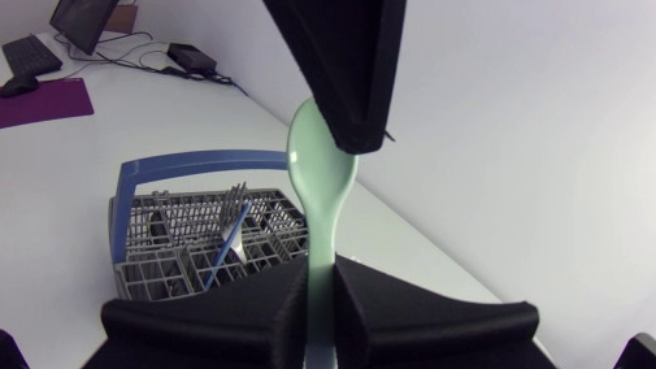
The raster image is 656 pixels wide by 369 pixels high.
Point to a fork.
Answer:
[229, 222]

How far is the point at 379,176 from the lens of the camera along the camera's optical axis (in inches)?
30.86

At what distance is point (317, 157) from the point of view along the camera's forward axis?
0.341 feet

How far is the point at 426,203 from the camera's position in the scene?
2.374ft

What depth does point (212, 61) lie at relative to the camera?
99.5 centimetres

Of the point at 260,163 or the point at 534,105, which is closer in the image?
the point at 260,163

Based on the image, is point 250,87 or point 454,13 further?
point 250,87

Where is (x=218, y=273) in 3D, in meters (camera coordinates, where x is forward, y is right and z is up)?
(0.242, -0.097, -0.079)

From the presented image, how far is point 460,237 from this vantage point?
68.4cm

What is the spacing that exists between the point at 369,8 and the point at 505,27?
2.259 feet

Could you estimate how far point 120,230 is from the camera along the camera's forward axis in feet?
0.588

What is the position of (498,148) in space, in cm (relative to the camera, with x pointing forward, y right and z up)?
(59.8, 39.2, 8.2)

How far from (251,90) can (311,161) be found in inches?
38.64

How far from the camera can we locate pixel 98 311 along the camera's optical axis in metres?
0.235

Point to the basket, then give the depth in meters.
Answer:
(195,239), 0.266 meters

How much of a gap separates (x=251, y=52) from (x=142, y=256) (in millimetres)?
930

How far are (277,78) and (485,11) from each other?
660mm

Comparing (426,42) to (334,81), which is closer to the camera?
(334,81)

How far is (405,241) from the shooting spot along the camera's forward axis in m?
0.661
